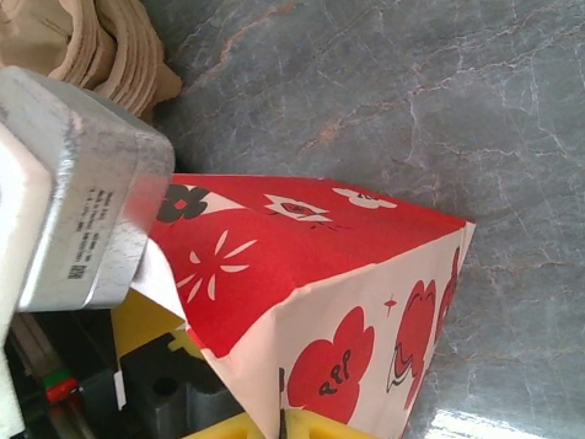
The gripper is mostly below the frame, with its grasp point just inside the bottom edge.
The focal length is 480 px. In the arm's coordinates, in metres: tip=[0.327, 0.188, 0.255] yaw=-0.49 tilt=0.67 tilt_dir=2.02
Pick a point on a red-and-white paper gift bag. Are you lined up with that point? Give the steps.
Red-and-white paper gift bag: pixel (311, 288)
Spot straight below the gripper: (343, 387)
Offset right in the image ≈ 0.002 m
Offset up in the image ≈ 0.027 m
Image right, in the arm's axes = (cos(yaw), sin(yaw)) = (cos(-0.49), sin(-0.49)) = (0.882, -0.471)
Image up, in the arm's axes = (-sin(yaw), cos(yaw)) = (0.471, 0.882)
Move = offset right * image right + offset up * image up = 0.002 * (0.882, -0.471) + 0.027 * (0.471, 0.882) = (0.014, 0.023) m
Goal = tip + move = (0.327, 0.188) + (0.014, 0.023) = (0.341, 0.211) m
Length of the move = sqrt(0.014^2 + 0.023^2) = 0.027 m
Lined up (within 0.02 m)? 0.027 >= 0.02, so no
